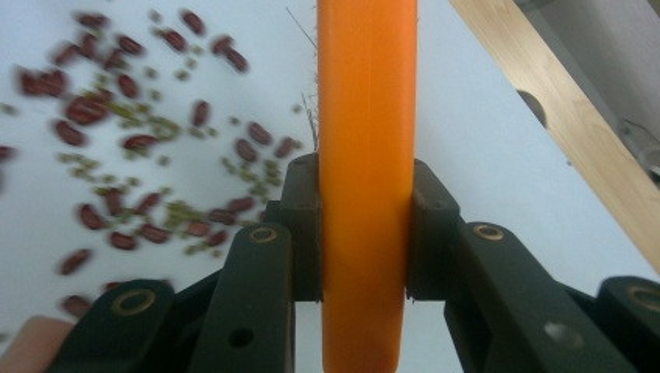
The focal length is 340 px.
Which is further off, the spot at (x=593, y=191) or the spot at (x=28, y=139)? the spot at (x=593, y=191)
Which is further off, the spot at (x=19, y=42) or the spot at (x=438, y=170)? the spot at (x=438, y=170)
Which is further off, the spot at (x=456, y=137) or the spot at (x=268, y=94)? the spot at (x=456, y=137)
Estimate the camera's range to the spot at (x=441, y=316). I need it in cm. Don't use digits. twenty-two centimetres
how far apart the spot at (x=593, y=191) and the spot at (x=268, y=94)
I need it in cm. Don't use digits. thirty centimetres
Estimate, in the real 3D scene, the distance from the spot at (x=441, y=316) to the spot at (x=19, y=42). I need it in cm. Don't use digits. twenty-nine centimetres
